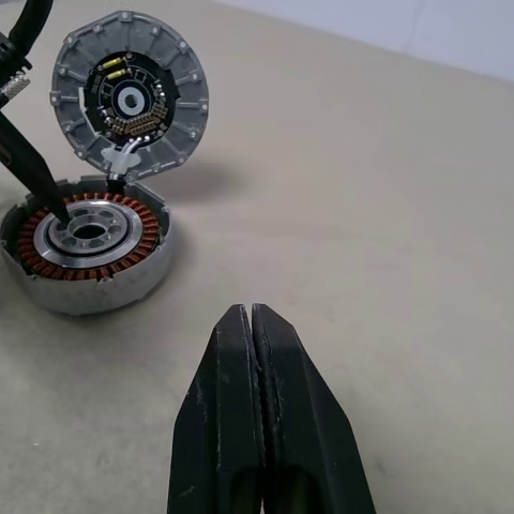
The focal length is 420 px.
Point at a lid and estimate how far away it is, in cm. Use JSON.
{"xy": [129, 96], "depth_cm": 22.9}
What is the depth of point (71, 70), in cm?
22.1
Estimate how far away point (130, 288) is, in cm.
20.1
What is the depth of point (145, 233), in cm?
21.9
